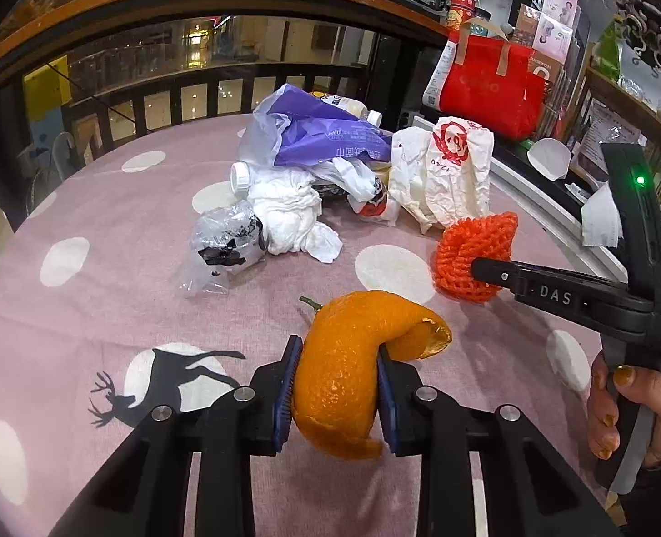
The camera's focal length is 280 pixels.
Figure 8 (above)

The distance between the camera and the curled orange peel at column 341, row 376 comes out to 0.083 m.
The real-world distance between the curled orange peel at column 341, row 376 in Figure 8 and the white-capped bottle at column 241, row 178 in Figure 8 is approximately 0.191 m.
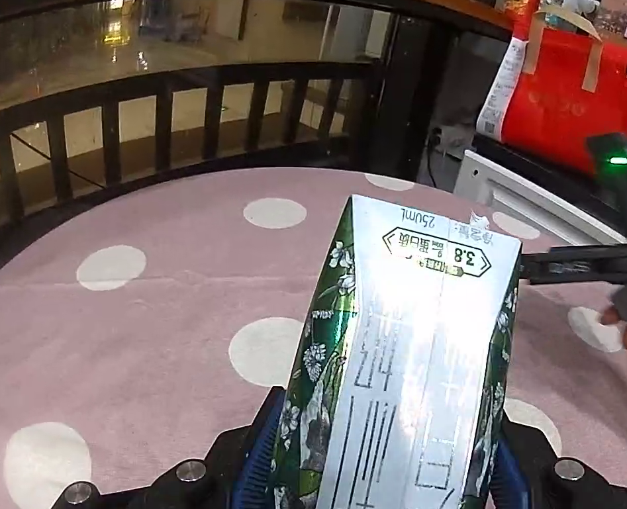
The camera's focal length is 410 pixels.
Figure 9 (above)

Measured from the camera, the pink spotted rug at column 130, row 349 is 0.280 m away.
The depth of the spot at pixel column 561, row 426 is 0.246 m.
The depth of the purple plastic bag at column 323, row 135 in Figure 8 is 0.204 m.
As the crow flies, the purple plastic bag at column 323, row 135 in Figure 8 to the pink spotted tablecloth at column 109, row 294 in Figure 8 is 0.213 m.
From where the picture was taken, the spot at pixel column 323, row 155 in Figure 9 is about 1.374 m away.
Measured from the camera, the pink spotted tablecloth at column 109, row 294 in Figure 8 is 0.170 m away.
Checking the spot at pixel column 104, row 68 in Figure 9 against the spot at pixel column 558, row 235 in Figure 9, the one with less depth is the spot at pixel column 558, row 235 in Figure 9.
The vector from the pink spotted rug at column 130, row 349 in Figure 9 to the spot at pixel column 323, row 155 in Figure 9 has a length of 1.180 m.
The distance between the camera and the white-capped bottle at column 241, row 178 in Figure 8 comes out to 0.218 m.
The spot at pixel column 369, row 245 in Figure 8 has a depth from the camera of 0.251 m.
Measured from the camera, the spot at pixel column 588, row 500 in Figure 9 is 0.053 m away.
